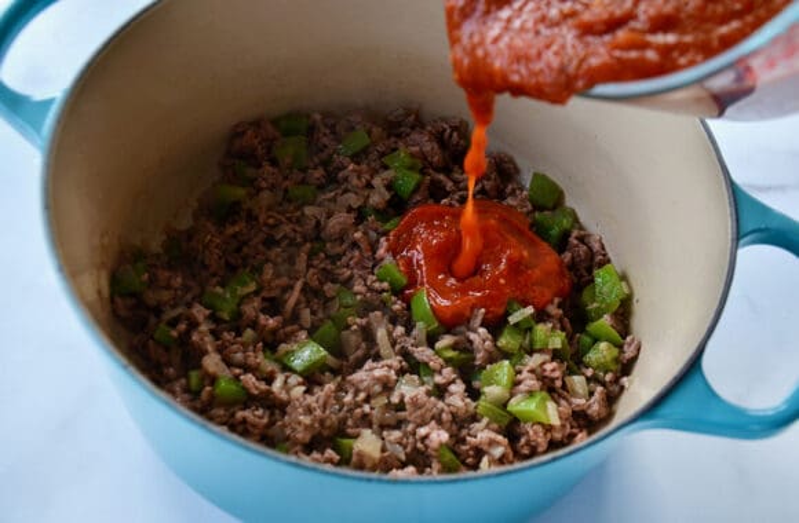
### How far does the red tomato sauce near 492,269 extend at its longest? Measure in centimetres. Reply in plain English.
7.8cm.

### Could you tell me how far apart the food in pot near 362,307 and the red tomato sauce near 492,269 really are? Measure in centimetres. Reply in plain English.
It comes to 5.7cm.

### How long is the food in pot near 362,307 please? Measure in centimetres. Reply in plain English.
Around 21.6cm long.

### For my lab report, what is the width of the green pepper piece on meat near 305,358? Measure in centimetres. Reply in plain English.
1.3cm

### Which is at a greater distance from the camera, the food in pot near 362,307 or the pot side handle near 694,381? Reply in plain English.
Looks like the food in pot.

